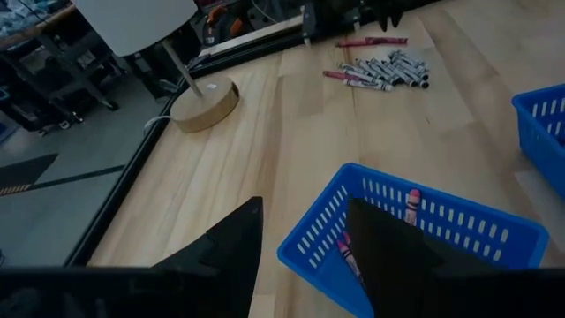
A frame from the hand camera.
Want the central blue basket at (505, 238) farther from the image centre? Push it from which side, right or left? Left
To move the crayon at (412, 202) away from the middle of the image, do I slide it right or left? Right
